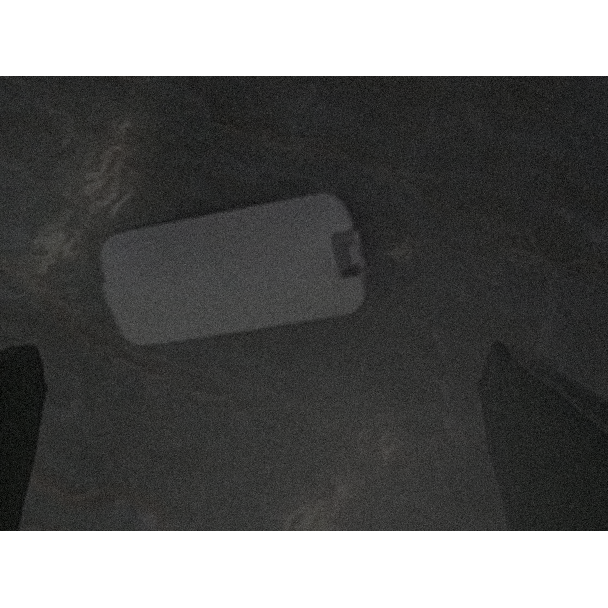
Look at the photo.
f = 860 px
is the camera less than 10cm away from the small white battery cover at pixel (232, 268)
no
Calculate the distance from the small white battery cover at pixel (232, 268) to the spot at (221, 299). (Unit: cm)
My estimate is 0.8cm.
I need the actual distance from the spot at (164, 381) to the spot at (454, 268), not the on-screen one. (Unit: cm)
Looks like 7.3cm.
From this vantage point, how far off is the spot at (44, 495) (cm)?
That's 21.8cm.
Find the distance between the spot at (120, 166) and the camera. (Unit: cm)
I'd say 19.4cm.
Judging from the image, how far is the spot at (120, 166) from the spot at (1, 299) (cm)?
I get 4.6cm.
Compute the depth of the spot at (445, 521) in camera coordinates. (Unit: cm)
It's about 20.2cm away.
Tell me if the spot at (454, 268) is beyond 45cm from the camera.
no
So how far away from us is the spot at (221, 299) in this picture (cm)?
That's 19.2cm.
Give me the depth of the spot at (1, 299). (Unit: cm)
Depth: 20.7cm.
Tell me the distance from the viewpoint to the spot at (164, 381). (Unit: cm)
Around 20.5cm.
